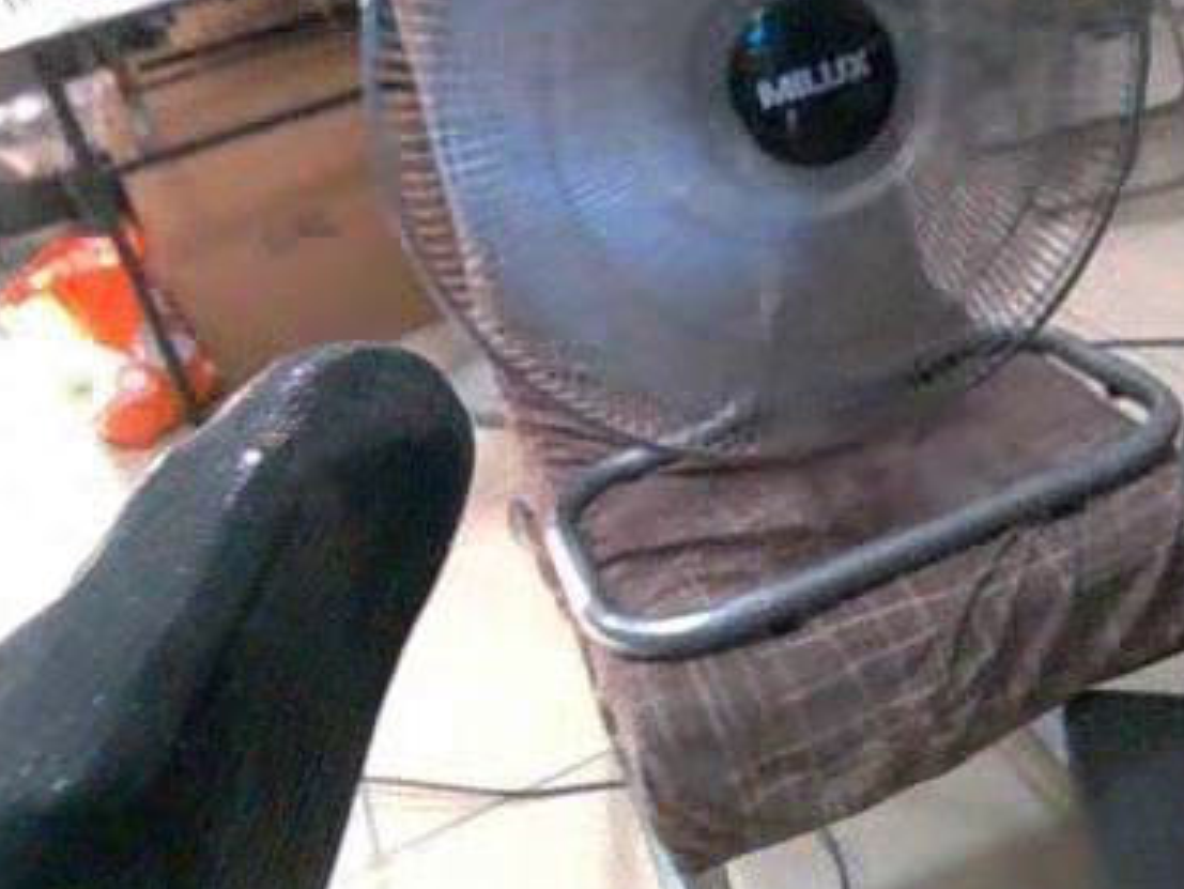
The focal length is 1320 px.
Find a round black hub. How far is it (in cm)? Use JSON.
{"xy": [810, 81], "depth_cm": 69.1}
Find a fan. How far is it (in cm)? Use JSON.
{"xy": [758, 36], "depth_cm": 68.8}
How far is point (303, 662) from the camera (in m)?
0.075
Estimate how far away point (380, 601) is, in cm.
8.8
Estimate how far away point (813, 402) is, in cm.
79.3
